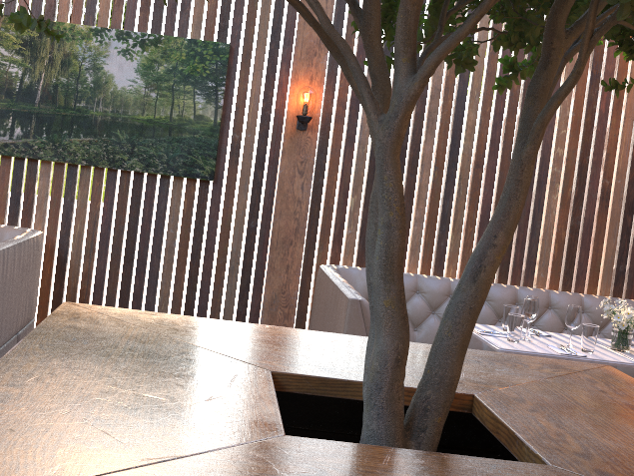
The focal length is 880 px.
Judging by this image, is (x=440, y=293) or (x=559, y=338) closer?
(x=559, y=338)

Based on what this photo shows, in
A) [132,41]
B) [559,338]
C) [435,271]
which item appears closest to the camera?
[559,338]

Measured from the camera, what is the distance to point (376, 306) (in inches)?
74.5

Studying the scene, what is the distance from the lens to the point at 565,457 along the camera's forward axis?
6.02 feet

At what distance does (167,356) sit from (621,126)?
17.4 feet

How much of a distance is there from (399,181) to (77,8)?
4954 mm

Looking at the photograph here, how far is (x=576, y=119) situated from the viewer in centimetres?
662

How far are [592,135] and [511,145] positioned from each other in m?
0.60

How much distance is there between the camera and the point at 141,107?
6.21 metres

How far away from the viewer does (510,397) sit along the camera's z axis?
2.30 metres

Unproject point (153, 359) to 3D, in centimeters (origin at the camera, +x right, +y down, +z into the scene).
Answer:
(-40, 30, 216)

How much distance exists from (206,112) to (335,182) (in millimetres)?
1073

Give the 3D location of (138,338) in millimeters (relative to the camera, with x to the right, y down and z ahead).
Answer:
(-483, 273, 2374)

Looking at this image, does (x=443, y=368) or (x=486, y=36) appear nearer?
(x=443, y=368)

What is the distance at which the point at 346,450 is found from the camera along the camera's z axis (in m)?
1.67

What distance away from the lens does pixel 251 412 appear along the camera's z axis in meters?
1.83

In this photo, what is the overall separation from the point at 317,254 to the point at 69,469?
5.16m

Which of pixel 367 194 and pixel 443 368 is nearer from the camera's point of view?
pixel 443 368

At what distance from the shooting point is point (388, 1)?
8.79 feet

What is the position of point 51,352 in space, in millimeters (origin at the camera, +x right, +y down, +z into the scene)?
(-634, 275, 2083)

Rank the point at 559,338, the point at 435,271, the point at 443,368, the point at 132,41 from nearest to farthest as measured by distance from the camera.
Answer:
the point at 443,368 < the point at 559,338 < the point at 132,41 < the point at 435,271

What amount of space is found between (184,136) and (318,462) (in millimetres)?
4905

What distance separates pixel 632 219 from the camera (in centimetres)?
673
